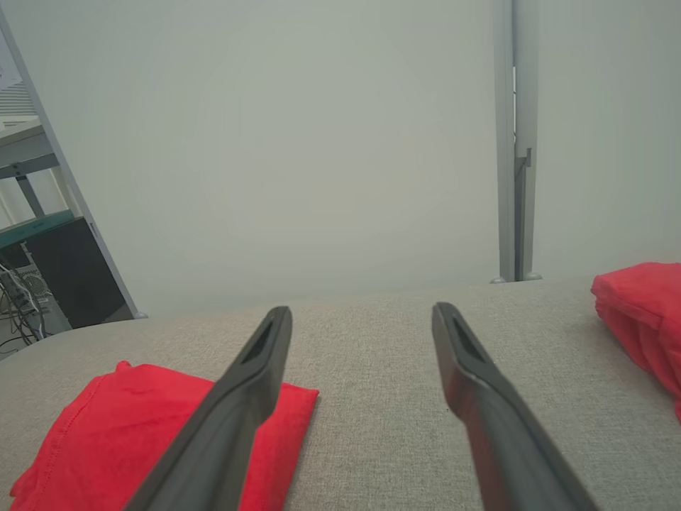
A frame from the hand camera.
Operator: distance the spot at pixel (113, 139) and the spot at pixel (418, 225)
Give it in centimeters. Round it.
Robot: The vector from the spot at pixel (113, 139) to the spot at pixel (418, 225) has a length of 70 centimetres.
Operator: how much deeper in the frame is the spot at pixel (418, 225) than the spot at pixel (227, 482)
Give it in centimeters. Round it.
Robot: The distance from the camera to the spot at pixel (418, 225) minus the distance to the spot at pixel (227, 482) comes out to 69 centimetres.
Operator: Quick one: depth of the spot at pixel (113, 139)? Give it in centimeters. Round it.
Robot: The photo places the spot at pixel (113, 139) at a depth of 82 centimetres.
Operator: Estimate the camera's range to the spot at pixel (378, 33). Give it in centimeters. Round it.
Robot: The spot at pixel (378, 33) appears at a camera distance of 66 centimetres.
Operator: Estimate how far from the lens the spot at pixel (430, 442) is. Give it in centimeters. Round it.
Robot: The z-distance from the camera to the spot at pixel (430, 442) is 25 centimetres.
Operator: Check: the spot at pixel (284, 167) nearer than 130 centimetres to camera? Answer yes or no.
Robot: Yes.
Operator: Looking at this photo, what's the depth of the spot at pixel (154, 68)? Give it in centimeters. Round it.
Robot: The distance from the camera to the spot at pixel (154, 68) is 74 centimetres.
